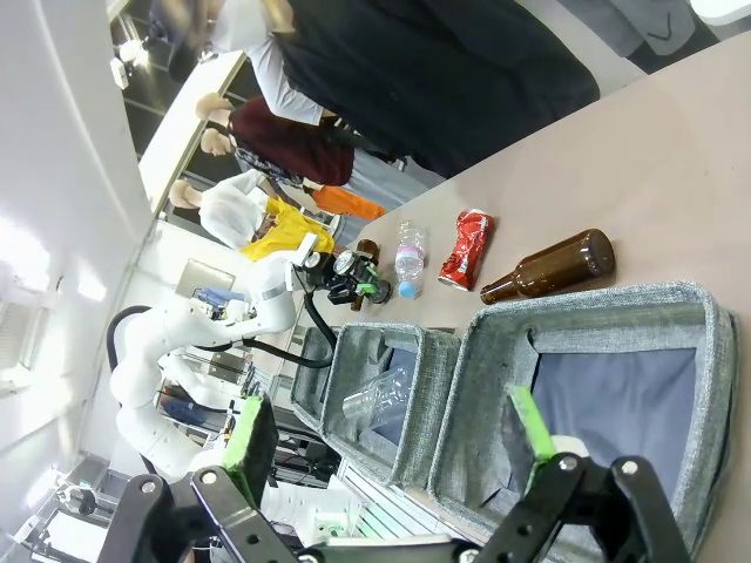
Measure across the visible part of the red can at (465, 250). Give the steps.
Physical span ≈ 12.7 cm
Endpoints: (454, 287), (479, 210)
Span in the image = √((479 − 454)² + (287 − 210)²) = 81 px
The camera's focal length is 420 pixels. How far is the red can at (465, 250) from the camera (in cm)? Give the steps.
Distance from the camera = focal length × physical span / span in the image = 420 × 12.7 / 81 = 65.9 cm
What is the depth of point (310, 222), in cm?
277.5
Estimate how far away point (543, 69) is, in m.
0.640
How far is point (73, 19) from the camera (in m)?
1.655
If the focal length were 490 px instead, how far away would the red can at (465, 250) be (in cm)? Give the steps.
Distance from the camera = focal length × physical span / span in the image = 490 × 12.7 / 81 = 76.8 cm
